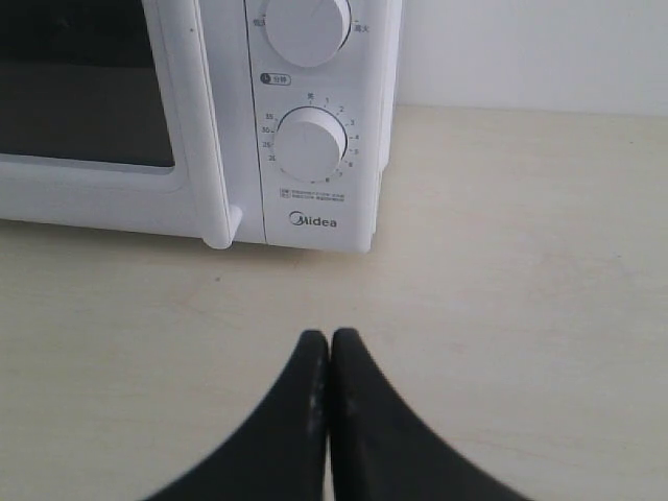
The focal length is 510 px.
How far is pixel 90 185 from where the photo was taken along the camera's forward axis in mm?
360

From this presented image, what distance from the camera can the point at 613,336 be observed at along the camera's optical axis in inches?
13.22

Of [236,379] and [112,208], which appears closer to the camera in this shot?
[236,379]

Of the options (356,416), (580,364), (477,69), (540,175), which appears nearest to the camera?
(356,416)

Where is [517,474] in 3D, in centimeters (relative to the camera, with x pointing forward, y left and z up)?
(26.4, -9.4, -12.5)

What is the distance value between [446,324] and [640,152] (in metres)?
0.342

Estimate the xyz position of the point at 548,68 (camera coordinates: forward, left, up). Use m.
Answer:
(0.583, -0.243, 0.180)

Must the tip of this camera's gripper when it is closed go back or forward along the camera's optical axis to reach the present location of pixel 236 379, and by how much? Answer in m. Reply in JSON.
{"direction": "forward", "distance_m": 0.193}

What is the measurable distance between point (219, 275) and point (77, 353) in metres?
0.106

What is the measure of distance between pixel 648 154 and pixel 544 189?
0.146 m

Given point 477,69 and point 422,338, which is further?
point 477,69

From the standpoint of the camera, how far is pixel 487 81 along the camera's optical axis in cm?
60.3

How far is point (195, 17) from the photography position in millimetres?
265

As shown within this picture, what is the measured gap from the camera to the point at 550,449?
0.901 feet

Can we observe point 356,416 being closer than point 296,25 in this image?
Yes

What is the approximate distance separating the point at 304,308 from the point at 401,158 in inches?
9.09

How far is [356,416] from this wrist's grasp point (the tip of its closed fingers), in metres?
0.040

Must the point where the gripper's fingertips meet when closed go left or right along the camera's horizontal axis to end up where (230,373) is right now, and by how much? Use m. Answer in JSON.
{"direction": "left", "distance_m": 0.062}

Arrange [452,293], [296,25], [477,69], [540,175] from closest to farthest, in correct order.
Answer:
[296,25], [452,293], [540,175], [477,69]

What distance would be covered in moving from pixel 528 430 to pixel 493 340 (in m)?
0.063

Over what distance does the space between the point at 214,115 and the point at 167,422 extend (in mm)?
177

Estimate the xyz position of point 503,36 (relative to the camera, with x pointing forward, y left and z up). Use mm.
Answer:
(571, -189, 212)

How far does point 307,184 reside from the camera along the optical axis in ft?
1.127

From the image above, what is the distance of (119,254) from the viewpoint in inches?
16.30

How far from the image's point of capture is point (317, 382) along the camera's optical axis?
3.61 inches

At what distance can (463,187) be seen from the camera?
0.482 metres

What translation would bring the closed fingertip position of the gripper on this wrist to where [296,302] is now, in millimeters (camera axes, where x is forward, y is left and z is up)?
(245, 24, -20)
